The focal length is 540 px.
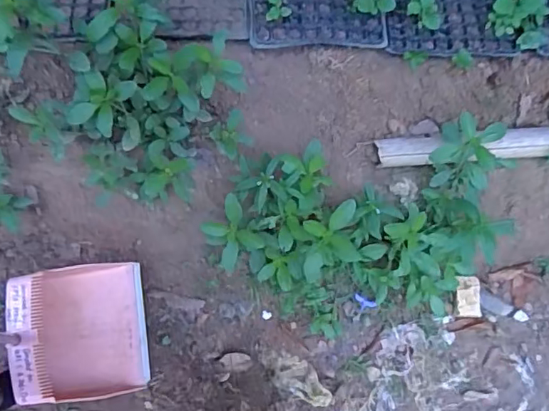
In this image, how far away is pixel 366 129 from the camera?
115.9 cm

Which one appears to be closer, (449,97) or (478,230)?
(478,230)

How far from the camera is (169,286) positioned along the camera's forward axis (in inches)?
49.25

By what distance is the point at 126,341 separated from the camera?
1122 millimetres

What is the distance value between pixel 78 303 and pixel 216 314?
0.309m

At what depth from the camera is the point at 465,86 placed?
1167mm

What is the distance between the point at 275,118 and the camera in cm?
115.8

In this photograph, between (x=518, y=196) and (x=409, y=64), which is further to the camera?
(x=518, y=196)

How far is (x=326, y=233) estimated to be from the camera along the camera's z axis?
3.169 ft

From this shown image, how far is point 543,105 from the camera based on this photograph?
47.26 inches

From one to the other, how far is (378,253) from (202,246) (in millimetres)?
405

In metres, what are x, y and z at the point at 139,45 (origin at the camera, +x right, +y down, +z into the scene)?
(-0.241, -0.283, 0.960)

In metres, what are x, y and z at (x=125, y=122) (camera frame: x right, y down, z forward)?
(-0.283, -0.155, 1.014)

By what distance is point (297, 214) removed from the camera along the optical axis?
0.990 meters

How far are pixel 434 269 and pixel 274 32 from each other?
584 mm

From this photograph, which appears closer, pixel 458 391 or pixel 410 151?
pixel 410 151

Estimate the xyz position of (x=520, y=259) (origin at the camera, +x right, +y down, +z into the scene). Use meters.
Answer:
(0.618, 0.139, 1.373)

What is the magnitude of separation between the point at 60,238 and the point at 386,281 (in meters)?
0.760

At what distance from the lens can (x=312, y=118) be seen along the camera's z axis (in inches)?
45.37

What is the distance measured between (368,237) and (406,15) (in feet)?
1.552

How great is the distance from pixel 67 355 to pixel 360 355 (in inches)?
25.47
